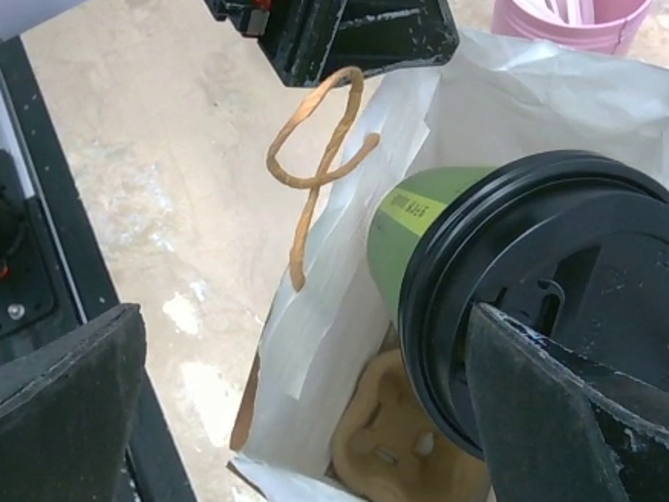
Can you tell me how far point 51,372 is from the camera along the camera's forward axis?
0.096 metres

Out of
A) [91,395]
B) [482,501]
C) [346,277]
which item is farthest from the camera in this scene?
[482,501]

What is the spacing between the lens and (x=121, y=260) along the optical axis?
21.71 inches

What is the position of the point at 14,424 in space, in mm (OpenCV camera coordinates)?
(-44, 24, 81)

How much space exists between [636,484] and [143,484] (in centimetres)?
47.1

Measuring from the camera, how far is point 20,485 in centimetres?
8.3

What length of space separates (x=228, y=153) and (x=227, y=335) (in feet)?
0.594

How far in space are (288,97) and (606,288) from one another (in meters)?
0.471

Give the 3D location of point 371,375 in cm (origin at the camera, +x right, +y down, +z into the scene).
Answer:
(2.6, 9.1, 44.1)

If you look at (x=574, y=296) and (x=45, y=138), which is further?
(x=45, y=138)

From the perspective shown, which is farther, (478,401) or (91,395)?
(478,401)

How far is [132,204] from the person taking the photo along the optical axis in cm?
57.3

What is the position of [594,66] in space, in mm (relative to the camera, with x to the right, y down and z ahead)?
(114, -81, 266)

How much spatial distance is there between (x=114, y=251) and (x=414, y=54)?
40.7cm

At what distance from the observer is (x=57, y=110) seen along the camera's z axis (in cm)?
63.0

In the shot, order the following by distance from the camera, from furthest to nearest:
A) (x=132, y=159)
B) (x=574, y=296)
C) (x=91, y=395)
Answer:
(x=132, y=159) > (x=574, y=296) > (x=91, y=395)

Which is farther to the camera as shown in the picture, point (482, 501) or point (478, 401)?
point (482, 501)

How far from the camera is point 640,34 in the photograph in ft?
1.886

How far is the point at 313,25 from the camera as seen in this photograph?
187 mm

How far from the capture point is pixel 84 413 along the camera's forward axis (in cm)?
10.6

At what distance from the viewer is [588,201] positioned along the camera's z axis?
16.3 cm

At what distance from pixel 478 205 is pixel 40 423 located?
4.85 inches

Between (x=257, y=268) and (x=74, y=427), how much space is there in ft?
1.415
